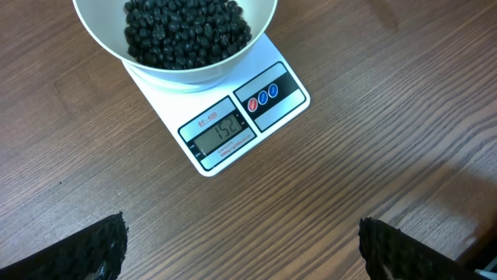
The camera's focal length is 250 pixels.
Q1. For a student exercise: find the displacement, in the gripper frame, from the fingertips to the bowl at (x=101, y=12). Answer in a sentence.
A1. The hand-frame displacement from the fingertips to the bowl is 12.9 cm left, 7.7 cm up and 17.4 cm forward.

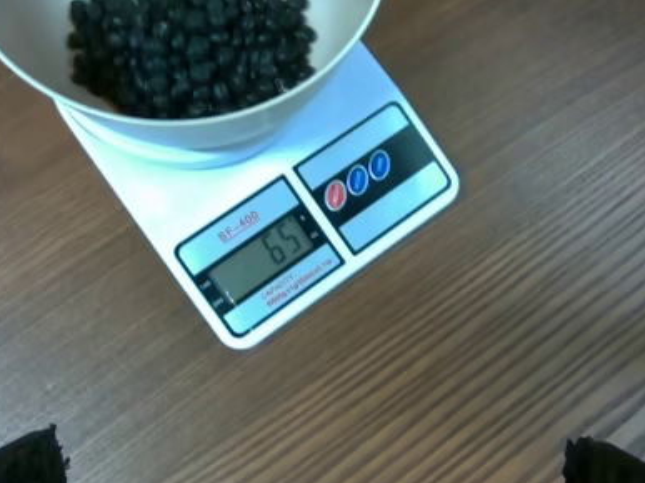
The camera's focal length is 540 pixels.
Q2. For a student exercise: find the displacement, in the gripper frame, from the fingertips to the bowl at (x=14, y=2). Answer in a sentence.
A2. The hand-frame displacement from the fingertips to the bowl is 12.9 cm left, 7.5 cm up and 17.6 cm forward.

